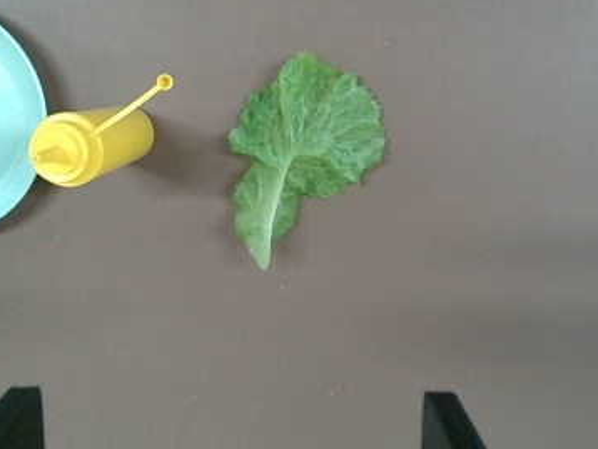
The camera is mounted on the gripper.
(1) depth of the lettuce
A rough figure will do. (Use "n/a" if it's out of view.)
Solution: 522 mm.
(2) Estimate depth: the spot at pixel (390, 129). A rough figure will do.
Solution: 537 mm.
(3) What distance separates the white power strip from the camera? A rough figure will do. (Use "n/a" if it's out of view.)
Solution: n/a
